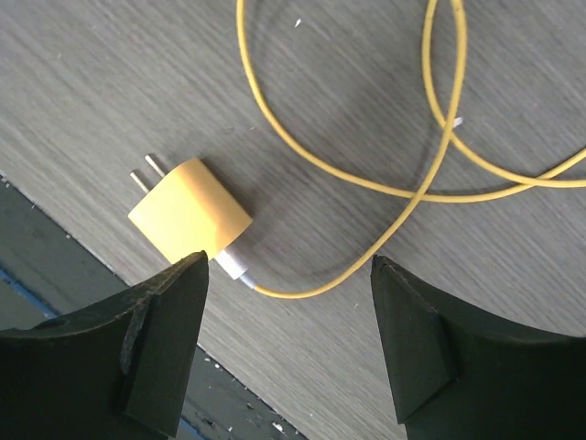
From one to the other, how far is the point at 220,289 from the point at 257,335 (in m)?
0.036

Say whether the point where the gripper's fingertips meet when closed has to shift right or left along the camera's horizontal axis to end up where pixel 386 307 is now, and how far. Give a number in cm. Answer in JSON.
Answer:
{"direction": "right", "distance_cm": 3.4}

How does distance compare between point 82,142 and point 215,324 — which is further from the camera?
point 215,324

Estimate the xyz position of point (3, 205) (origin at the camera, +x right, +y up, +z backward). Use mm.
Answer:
(-174, 8, -212)

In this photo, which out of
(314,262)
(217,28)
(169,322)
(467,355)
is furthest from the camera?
(314,262)

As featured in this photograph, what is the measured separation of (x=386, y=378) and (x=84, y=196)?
0.200 metres

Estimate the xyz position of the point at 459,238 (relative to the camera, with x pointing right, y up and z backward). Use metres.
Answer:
(0.079, -0.009, -0.171)

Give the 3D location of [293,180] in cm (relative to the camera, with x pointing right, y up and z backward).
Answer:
(0.0, 1.9, -17.5)

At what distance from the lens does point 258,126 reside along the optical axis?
6.67 inches

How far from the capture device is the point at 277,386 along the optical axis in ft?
0.727

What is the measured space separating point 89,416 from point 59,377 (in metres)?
0.018

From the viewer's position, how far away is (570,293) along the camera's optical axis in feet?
0.557

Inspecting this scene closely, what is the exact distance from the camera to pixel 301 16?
15.1cm

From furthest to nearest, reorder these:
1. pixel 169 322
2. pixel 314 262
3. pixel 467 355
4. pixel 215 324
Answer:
pixel 215 324 > pixel 314 262 > pixel 169 322 > pixel 467 355

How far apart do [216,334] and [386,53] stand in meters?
0.176

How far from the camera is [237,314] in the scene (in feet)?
0.684

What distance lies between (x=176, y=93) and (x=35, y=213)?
11.9cm

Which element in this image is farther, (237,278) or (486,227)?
(237,278)

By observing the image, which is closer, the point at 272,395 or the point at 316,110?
the point at 316,110

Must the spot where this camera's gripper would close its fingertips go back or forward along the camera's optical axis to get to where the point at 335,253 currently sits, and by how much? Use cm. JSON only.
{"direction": "forward", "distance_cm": 3.5}

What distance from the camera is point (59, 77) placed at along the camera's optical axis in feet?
0.589

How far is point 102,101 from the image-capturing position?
18.0cm

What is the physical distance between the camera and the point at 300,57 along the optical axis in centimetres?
15.6

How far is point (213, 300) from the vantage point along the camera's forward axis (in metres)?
0.208

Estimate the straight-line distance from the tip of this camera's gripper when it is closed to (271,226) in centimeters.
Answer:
4.0

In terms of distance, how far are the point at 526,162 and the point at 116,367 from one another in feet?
0.552

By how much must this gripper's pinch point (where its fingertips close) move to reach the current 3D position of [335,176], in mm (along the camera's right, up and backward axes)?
(22, 39, -22)
